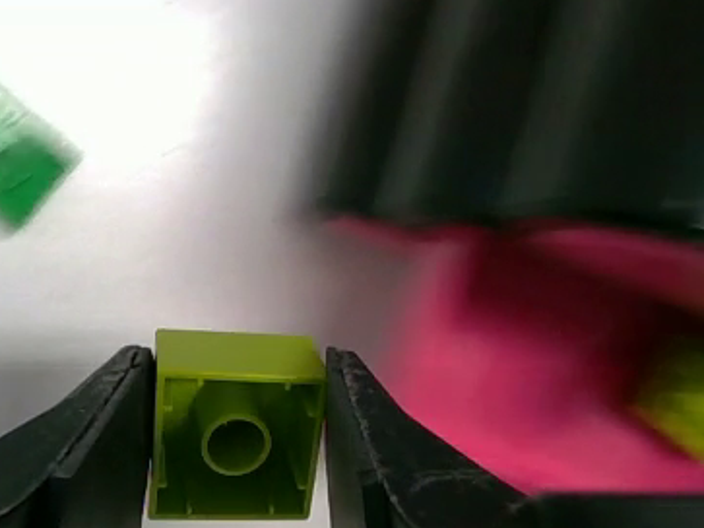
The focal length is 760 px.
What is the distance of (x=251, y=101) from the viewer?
0.297m

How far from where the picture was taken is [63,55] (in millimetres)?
263

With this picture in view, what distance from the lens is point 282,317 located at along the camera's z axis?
0.308m

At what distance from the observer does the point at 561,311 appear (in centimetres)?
27.1

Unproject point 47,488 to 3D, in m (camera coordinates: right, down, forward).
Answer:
(-0.032, 0.024, 0.077)

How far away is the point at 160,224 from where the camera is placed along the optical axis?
0.928 ft

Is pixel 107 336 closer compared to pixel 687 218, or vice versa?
pixel 687 218

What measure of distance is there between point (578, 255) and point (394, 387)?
0.266 feet

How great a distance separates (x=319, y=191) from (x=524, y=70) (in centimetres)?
12.5

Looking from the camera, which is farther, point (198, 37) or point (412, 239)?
point (198, 37)

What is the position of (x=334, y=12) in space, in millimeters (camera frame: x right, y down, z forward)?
(-8, -102, 311)

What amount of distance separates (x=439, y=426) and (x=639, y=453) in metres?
0.088

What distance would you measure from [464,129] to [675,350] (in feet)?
0.434

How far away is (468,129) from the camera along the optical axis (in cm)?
20.7

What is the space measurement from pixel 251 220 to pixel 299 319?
0.046m

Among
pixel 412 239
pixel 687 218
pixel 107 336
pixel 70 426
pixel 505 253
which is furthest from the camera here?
pixel 107 336

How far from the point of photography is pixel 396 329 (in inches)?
13.13

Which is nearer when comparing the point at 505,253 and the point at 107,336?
the point at 505,253

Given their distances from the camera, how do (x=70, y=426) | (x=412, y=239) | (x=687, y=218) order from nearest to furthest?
(x=70, y=426) → (x=687, y=218) → (x=412, y=239)

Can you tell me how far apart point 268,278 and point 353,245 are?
4.0 centimetres

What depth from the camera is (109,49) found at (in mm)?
270

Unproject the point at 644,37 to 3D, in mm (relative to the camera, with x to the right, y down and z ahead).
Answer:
(57, -44, 157)

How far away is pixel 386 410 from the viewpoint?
10.8 cm
